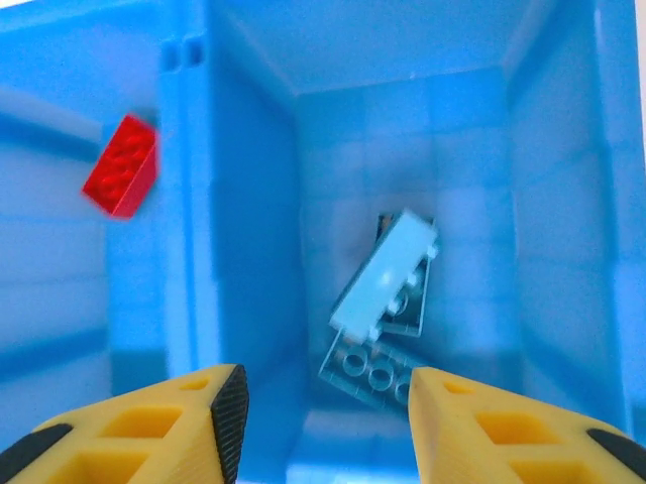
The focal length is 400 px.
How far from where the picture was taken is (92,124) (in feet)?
0.934

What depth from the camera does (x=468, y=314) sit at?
0.760 feet

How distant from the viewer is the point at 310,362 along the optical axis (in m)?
0.251

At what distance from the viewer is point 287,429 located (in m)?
0.211

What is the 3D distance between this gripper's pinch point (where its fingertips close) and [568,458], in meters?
0.051

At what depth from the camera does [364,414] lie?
238 millimetres

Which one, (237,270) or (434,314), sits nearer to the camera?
(237,270)

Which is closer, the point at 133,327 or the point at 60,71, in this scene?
the point at 60,71

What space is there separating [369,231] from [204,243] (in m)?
0.118

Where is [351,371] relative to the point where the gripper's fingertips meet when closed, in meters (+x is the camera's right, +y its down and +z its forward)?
(0.016, 0.039, 0.129)

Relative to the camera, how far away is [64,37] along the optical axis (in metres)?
0.189

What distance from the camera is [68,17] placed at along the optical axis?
0.572ft

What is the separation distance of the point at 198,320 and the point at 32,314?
0.157 meters

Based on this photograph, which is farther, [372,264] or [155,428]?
[372,264]

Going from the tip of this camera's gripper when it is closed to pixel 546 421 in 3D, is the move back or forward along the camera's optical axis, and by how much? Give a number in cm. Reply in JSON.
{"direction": "back", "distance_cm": 2.9}

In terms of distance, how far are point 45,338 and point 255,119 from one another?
0.641 feet

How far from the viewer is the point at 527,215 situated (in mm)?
202

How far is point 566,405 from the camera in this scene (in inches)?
6.41

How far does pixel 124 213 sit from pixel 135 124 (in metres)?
0.062

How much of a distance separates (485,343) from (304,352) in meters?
0.107

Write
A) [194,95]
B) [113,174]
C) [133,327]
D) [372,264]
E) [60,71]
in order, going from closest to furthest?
[194,95], [372,264], [60,71], [113,174], [133,327]

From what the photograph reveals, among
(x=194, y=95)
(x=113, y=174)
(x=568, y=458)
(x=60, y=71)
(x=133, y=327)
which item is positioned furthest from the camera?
(x=133, y=327)

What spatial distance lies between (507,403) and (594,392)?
95 mm

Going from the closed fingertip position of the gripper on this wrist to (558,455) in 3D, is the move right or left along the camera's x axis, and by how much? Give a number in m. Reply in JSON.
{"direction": "right", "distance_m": 0.033}

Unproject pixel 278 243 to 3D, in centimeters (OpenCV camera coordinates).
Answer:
(-2.3, 0.1, 21.6)

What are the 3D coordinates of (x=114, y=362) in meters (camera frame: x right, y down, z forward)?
(-0.153, 0.089, 0.292)

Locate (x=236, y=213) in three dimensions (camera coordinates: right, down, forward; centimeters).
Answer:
(-3.7, -1.3, 17.4)
